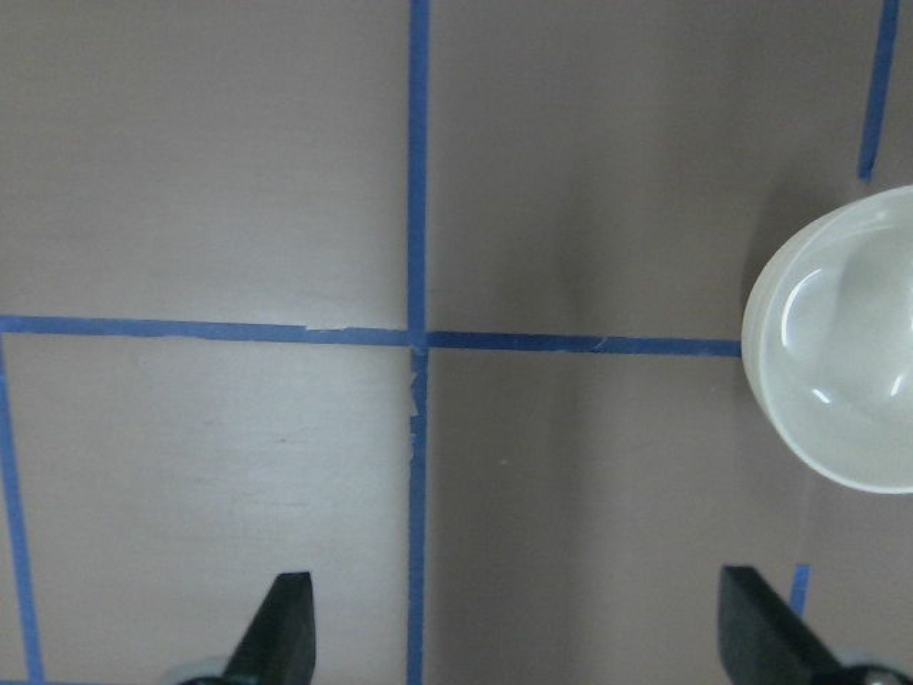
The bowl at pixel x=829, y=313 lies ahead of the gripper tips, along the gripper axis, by 28.4cm.
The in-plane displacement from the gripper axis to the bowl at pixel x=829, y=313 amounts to 22.9cm to the right and 4.7cm up.
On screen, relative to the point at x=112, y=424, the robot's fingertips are lower.
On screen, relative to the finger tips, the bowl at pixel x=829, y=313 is higher.
